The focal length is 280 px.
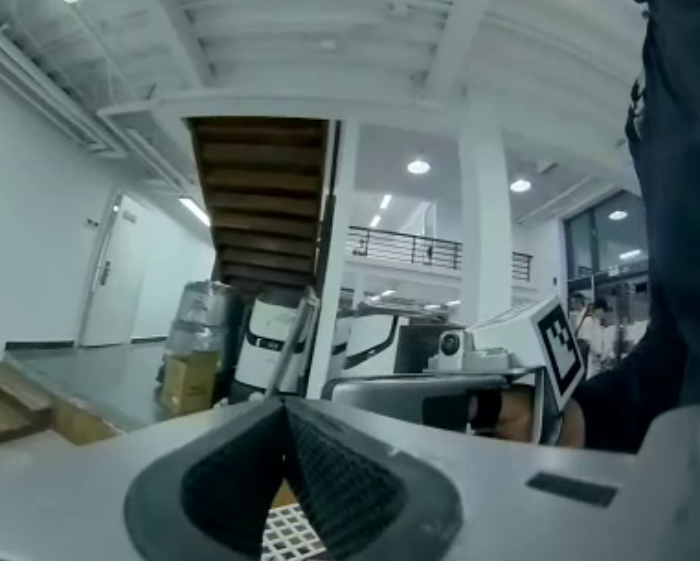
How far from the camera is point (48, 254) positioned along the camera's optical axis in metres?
1.66

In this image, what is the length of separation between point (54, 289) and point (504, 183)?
4.01 metres

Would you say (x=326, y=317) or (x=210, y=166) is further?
(x=210, y=166)

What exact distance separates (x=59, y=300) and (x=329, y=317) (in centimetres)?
280.0

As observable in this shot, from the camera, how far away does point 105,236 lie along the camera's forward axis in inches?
95.18

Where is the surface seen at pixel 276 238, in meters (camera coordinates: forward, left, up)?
(3.084, 0.833, 0.490)

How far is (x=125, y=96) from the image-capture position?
1.66 metres

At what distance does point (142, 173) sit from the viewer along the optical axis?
9.546 ft

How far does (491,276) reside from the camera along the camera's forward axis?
164.2 cm

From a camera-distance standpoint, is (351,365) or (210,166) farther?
(210,166)

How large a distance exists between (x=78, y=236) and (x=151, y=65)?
196.2 cm

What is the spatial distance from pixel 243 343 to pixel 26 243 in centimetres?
226.6

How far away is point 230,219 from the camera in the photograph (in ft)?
9.23

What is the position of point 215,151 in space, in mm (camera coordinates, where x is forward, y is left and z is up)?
(2242, 1218, 1234)

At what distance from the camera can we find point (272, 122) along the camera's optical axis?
6.803 feet

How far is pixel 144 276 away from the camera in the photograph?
3290mm

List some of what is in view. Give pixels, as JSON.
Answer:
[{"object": "grid", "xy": [291, 538]}]

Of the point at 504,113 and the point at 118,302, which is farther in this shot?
the point at 118,302
